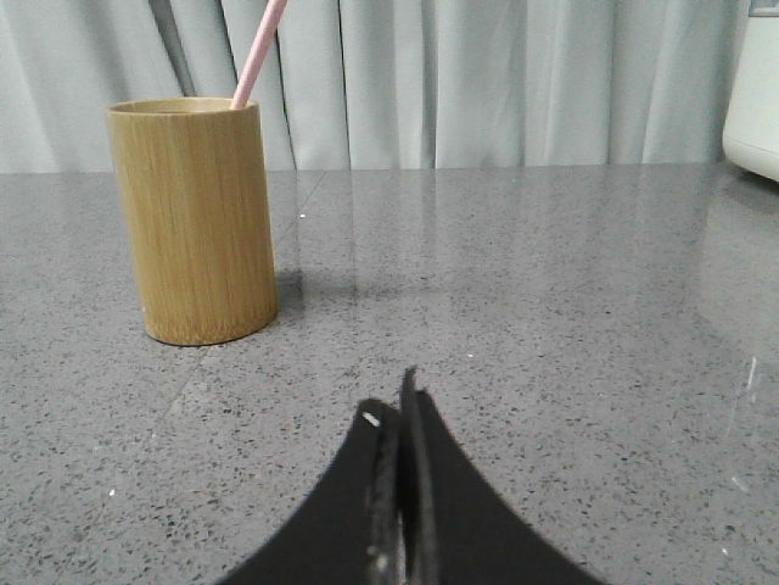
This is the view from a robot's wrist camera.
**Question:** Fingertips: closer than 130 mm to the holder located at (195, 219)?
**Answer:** No.

